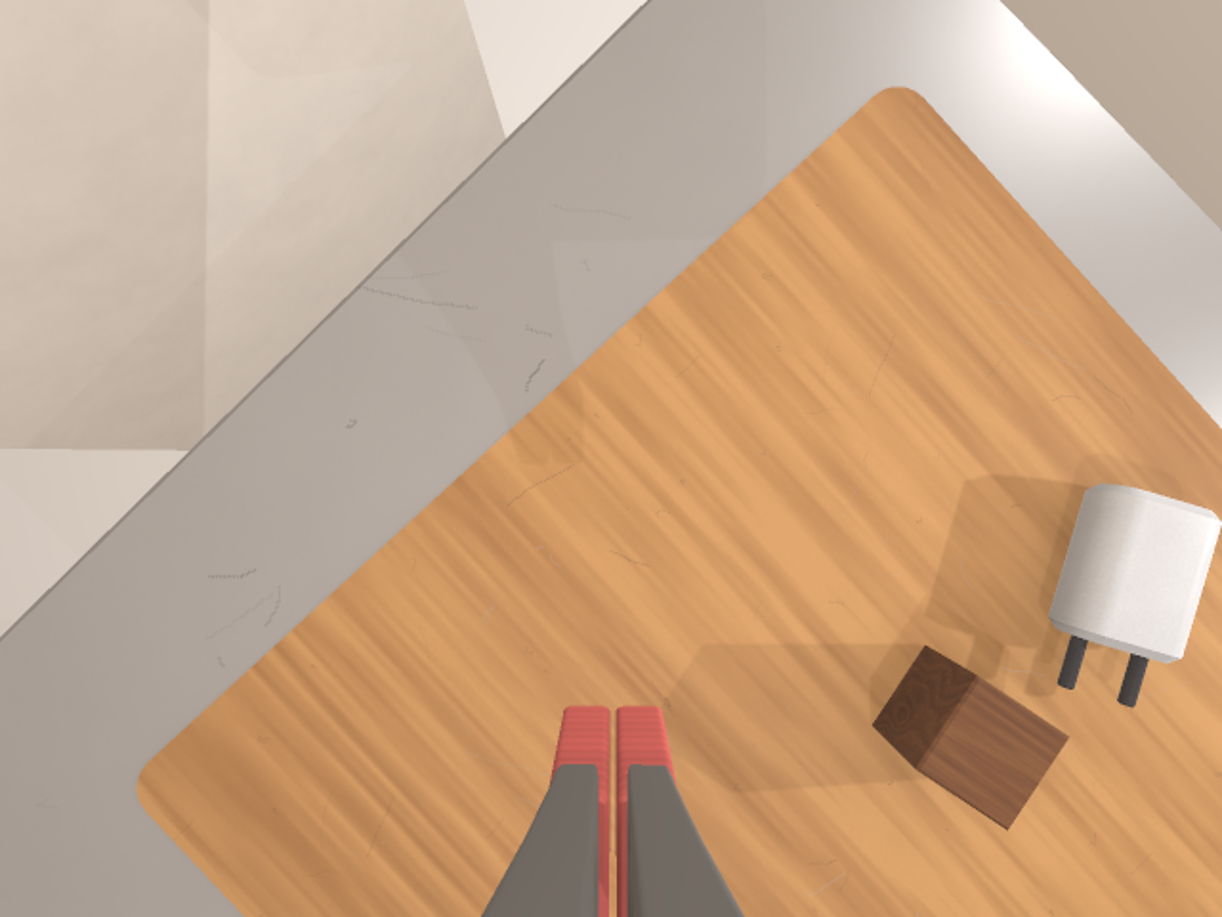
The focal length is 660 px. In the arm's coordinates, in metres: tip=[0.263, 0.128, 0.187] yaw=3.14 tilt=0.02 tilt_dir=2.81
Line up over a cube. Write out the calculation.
Cube: pixel (969, 736)
Spot straight below the gripper: (607, 619)
Error right in the image ≈ 0.096 m
Error up in the image ≈ -0.025 m
Image right, in the arm's axes = (cos(yaw), sin(yaw)) = (cos(3.14), sin(3.14)) = (-1.000, 0.002)
Image up, in the arm's axes = (-sin(yaw), cos(yaw)) = (-0.002, -1.000)
Move = error right × image right + error up × image up = 0.096 × (-1.000, 0.002) + (-0.025) × (-0.002, -1.000) = (-0.096, 0.025) m
New position = tip + move = (0.263, 0.128) + (-0.096, 0.025) = (0.167, 0.153) m
Length of the move = √((-0.096)² + 0.025²) = 0.099 m
Lined up already (within 0.02 m)? 0.099 ≥ 0.02, so no
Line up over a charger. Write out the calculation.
Charger: pixel (1133, 579)
Spot straight below the gripper: (607, 619)
Error right in the image ≈ 0.149 m
Error up in the image ≈ 0.015 m
Image right, in the arm's axes = (cos(yaw), sin(yaw)) = (cos(3.14), sin(3.14)) = (-1.000, 0.002)
Image up, in the arm's axes = (-sin(yaw), cos(yaw)) = (-0.002, -1.000)
Move = error right × image right + error up × image up = 0.149 × (-1.000, 0.002) + 0.015 × (-0.002, -1.000) = (-0.149, -0.015) m
New position = tip + move = (0.263, 0.128) + (-0.149, -0.015) = (0.114, 0.113) m
Length of the move = √((-0.149)² + (-0.015)²) = 0.150 m
Lined up already (within 0.02 m)? 0.150 ≥ 0.02, so no
